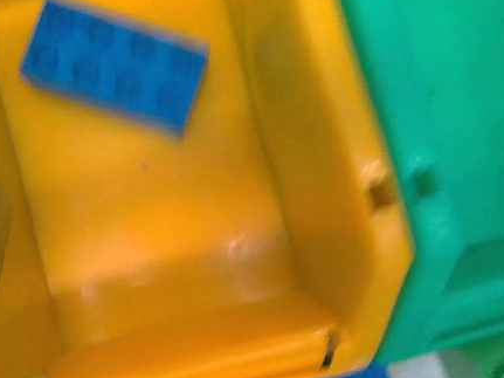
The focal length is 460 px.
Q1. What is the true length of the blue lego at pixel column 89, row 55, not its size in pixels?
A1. 63 mm.

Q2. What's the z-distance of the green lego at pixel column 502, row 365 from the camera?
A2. It's about 160 mm away.

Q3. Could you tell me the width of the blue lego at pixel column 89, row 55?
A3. My estimate is 31 mm.

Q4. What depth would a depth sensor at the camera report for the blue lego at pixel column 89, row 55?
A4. Around 167 mm.

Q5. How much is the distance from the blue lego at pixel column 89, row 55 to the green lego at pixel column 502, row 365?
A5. That's roughly 184 mm.

